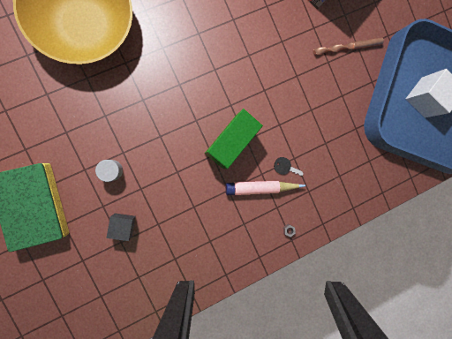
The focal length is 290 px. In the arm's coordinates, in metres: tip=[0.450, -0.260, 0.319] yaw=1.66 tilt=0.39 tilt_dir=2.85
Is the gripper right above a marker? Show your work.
Marker: pixel (259, 187)
Spot straight below the gripper: (205, 201)
Error right in the picture: about 0.077 m
Error up in the picture: about 0.022 m
Picture right, in the arm's axes = (cos(yaw), sin(yaw)) = (cos(1.66), sin(1.66)) = (-0.089, 0.996)
Picture up, in the arm's axes = (-sin(yaw), cos(yaw)) = (-0.996, -0.089)
Move = error right * picture right + error up * picture up = 0.077 * (-0.089, 0.996) + 0.022 * (-0.996, -0.089) = (-0.029, 0.075) m
Target = tip + move = (0.450, -0.260) + (-0.029, 0.075) = (0.421, -0.185) m
Distance to move = sqrt((-0.029)^2 + 0.075^2) = 0.080 m
Lined up (within 0.02 m)? 0.080 >= 0.02, so no
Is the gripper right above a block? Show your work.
Block: pixel (233, 139)
Spot straight below the gripper: (205, 201)
Error right in the picture: about 0.032 m
Error up in the picture: about 0.089 m
Picture right, in the arm's axes = (cos(yaw), sin(yaw)) = (cos(1.66), sin(1.66)) = (-0.089, 0.996)
Picture up, in the arm's axes = (-sin(yaw), cos(yaw)) = (-0.996, -0.089)
Move = error right * picture right + error up * picture up = 0.032 * (-0.089, 0.996) + 0.089 * (-0.996, -0.089) = (-0.091, 0.024) m
Target = tip + move = (0.450, -0.260) + (-0.091, 0.024) = (0.359, -0.236) m
Distance to move = sqrt((-0.091)^2 + 0.024^2) = 0.094 m
Lined up (within 0.02 m)? 0.094 >= 0.02, so no
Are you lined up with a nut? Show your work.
Nut: pixel (291, 232)
Spot straight below the gripper: (205, 201)
Error right in the picture: about 0.133 m
Error up in the picture: about -0.049 m
Picture right, in the arm's axes = (cos(yaw), sin(yaw)) = (cos(1.66), sin(1.66)) = (-0.089, 0.996)
Picture up, in the arm's axes = (-sin(yaw), cos(yaw)) = (-0.996, -0.089)
Move = error right * picture right + error up * picture up = 0.133 * (-0.089, 0.996) + (-0.049) * (-0.996, -0.089) = (0.037, 0.137) m
Target = tip + move = (0.450, -0.260) + (0.037, 0.137) = (0.487, -0.123) m
Distance to move = sqrt(0.037^2 + 0.137^2) = 0.142 m
Lined up (within 0.02 m)? 0.142 >= 0.02, so no
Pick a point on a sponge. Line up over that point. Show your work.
Sponge: pixel (30, 207)
Spot straight below the gripper: (205, 201)
Error right in the picture: about -0.225 m
Error up in the picture: about -0.003 m
Picture right, in the arm's axes = (cos(yaw), sin(yaw)) = (cos(1.66), sin(1.66)) = (-0.089, 0.996)
Picture up, in the arm's axes = (-sin(yaw), cos(yaw)) = (-0.996, -0.089)
Move = error right * picture right + error up * picture up = -0.225 * (-0.089, 0.996) + (-0.003) * (-0.996, -0.089) = (0.023, -0.224) m
Target = tip + move = (0.450, -0.260) + (0.023, -0.224) = (0.473, -0.484) m
Distance to move = sqrt(0.023^2 + (-0.224)^2) = 0.225 m
Already lined up (within 0.02 m)? 0.225 >= 0.02, so no
